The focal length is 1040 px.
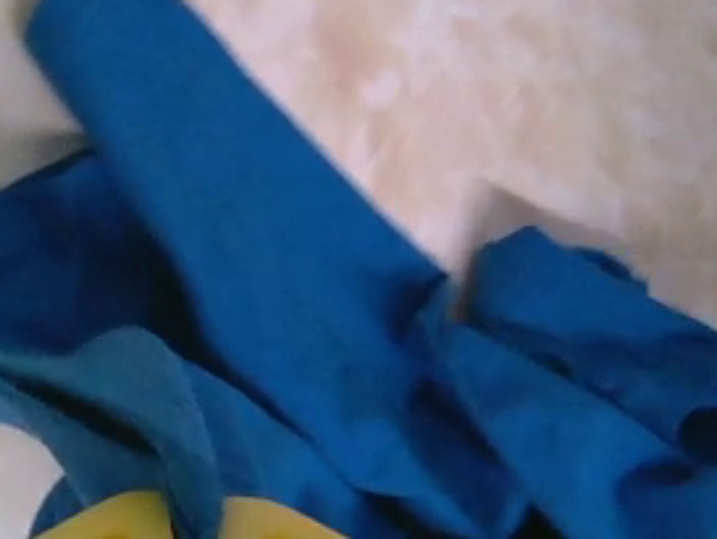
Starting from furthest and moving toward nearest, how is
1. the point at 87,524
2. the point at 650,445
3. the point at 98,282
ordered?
the point at 650,445
the point at 98,282
the point at 87,524

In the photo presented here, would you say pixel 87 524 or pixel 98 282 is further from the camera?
pixel 98 282

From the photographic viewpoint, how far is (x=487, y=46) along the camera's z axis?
1.576ft

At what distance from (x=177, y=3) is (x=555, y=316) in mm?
200

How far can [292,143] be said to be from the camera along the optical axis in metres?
0.379

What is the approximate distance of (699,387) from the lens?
1.419 feet

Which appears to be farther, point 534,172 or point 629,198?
point 629,198

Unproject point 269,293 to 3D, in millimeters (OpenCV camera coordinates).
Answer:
(-31, 8, 358)

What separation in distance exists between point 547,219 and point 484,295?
71 millimetres

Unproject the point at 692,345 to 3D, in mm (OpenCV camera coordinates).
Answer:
(132, 30, 448)

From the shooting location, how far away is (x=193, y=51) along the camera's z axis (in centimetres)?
35.5

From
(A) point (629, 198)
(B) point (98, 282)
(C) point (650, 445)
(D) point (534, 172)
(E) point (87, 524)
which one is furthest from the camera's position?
(A) point (629, 198)

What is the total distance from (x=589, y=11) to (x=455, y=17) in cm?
10.1

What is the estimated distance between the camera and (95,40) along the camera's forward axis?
0.329 m

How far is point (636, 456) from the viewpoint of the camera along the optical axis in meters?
0.397

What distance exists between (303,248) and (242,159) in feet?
0.129

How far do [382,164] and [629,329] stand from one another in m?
0.120

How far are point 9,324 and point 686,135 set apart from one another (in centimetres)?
40.3

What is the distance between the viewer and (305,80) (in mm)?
405

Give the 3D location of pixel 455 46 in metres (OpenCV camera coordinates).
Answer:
(0.042, -0.100, 0.466)

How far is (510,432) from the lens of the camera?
0.382 metres

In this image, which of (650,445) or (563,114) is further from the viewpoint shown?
(563,114)

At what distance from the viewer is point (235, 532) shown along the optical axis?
0.281 feet
